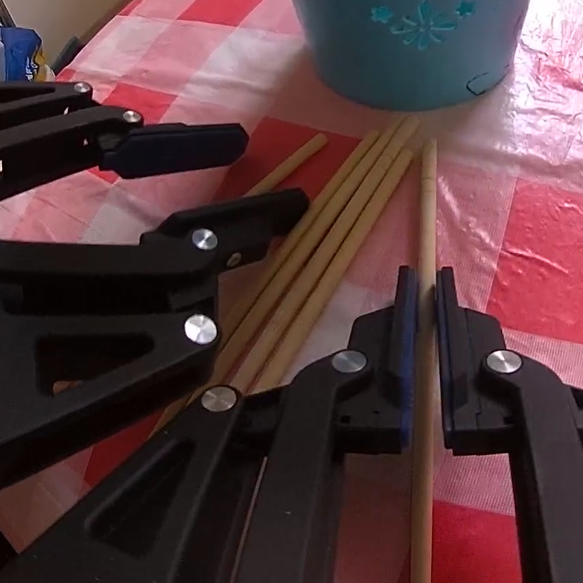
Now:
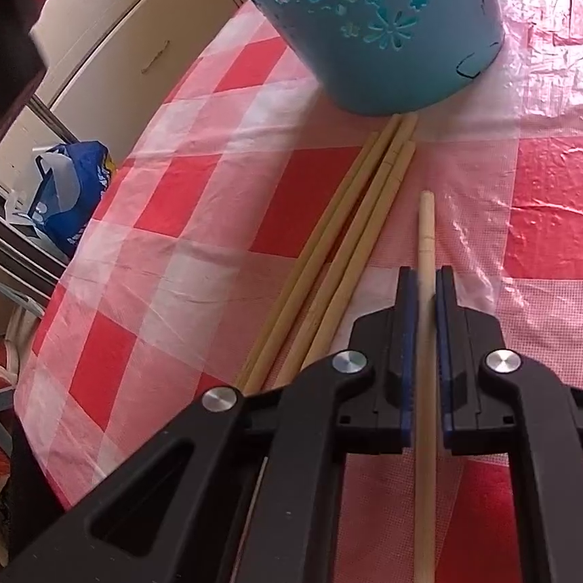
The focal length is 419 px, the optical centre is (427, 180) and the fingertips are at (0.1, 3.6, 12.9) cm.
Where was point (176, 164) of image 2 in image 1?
[121, 92]
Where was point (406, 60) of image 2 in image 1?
[422, 60]
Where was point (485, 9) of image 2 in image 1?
[514, 31]
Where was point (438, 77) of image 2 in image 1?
[446, 87]
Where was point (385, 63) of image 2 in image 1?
[399, 56]
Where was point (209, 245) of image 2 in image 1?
[148, 204]
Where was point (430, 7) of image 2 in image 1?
[472, 17]
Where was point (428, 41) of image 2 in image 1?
[453, 48]
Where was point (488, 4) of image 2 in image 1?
[518, 27]
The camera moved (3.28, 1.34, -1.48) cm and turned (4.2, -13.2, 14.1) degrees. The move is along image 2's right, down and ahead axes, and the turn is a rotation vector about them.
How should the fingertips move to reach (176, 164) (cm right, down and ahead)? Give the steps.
Match in image 1: (121, 92)
Lens distortion: too large to triangulate
Depth ≈ 23.7 cm
Right of the camera ≈ -16.3 cm
Down from the camera ≈ -1.0 cm
Offset = (right, down, depth) - fingertips = (-16.3, -1.0, 23.7) - (0.1, 3.6, 12.9) = (-16.4, -4.6, 10.8) cm
Between the fingers? no
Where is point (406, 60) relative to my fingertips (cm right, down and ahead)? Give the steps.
Match in image 1: (422, 60)
Lens distortion: small
Corrected for the turn = (422, 60) rotated by (-4.2, 13.2, -14.1) degrees = (493, 84)
Disparity in x = 493 - 406 = 87 px
Pixels from centre = 493 - 427 = 66 px
Depth = (focal length × move right - pixels from centre × move ahead) / disparity = (419 × 3.28 - 66 × (-1.48)) / 87 = (1374.32 - (-97.68)) / 87 = 1472 / 87 = 16.9 cm
Right of the camera ≈ -0.9 cm
Down from the camera ≈ -5.0 cm
Offset = (right, down, depth) - fingertips = (-0.9, -5.0, 16.9) - (0.1, 3.6, 12.9) = (-1.0, -8.6, 4.0) cm
Between the fingers? no
